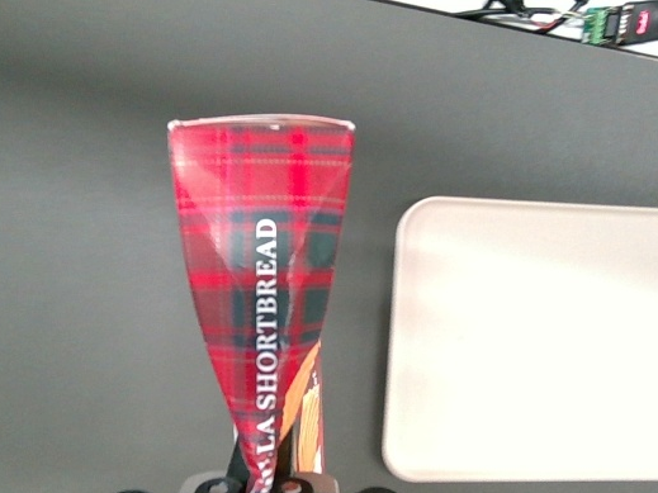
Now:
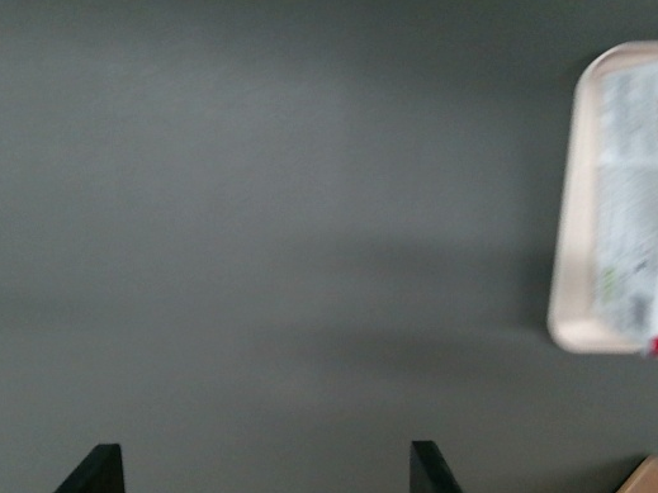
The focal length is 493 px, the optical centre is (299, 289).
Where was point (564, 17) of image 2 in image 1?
[384, 166]
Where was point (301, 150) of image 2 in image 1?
[133, 272]
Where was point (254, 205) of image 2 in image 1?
[83, 325]
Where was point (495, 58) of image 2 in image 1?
hidden
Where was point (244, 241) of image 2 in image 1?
[71, 361]
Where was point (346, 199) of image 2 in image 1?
[180, 323]
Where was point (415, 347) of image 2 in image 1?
hidden
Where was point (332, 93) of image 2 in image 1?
[166, 219]
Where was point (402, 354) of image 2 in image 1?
hidden
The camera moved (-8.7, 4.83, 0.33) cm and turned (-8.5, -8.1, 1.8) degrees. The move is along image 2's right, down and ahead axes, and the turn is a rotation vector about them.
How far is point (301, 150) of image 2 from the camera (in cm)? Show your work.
In image 1: (133, 272)
Lens distortion: small
Corrected for the turn = (133, 272) rotated by (8.5, 8.1, -1.8) degrees = (204, 204)
Parallax in x = 204 - 301 = -97 px
Pixels from centre = 204 - 299 = -95 px
Depth = (focal length × move right - pixels from centre × move ahead) / parallax = (493 × (-8.7) - (-95) × 0.33) / (-97) = (-4289.1 - (-31.35)) / (-97) = -4257.75 / (-97) = 43.9 cm
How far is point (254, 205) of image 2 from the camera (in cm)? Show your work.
In image 1: (83, 325)
Lens distortion: small
Corrected for the turn = (83, 325) rotated by (8.5, 8.1, -1.8) degrees = (162, 257)
Parallax in x = 162 - 254 = -92 px
Pixels from centre = 162 - 299 = -137 px
Depth = (focal length × move right - pixels from centre × move ahead) / parallax = (493 × (-8.7) - (-137) × 0.33) / (-92) = (-4289.1 - (-45.21)) / (-92) = -4243.89 / (-92) = 46.1 cm
